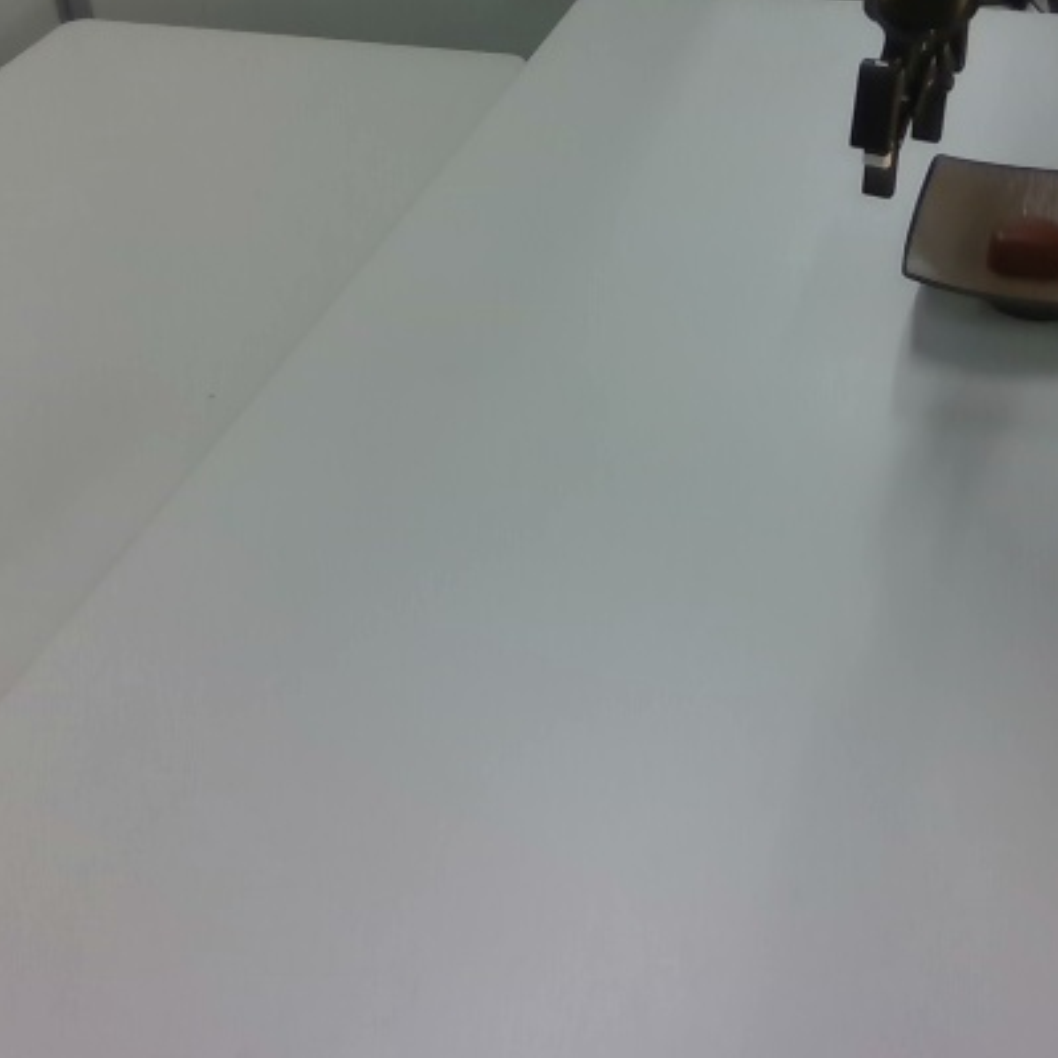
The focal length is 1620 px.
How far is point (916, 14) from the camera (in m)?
1.05
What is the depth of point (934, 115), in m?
1.17
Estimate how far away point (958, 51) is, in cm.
114.9
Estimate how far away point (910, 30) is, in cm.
105.5
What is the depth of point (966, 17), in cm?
105.7
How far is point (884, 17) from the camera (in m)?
1.06
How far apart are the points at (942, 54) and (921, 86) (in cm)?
3.8
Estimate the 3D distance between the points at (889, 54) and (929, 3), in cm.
4.3
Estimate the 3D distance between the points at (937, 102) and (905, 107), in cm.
9.0
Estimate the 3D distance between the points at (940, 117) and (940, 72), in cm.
4.3
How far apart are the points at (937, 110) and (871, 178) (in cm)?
10.1
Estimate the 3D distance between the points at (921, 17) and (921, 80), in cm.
4.8
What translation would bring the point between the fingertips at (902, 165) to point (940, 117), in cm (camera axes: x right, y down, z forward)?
3.0, -3.6, 1.3
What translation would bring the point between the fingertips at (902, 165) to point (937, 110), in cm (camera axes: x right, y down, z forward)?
2.8, -4.2, 1.1
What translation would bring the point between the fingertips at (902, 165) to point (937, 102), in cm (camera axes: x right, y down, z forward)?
2.7, -4.7, 0.8
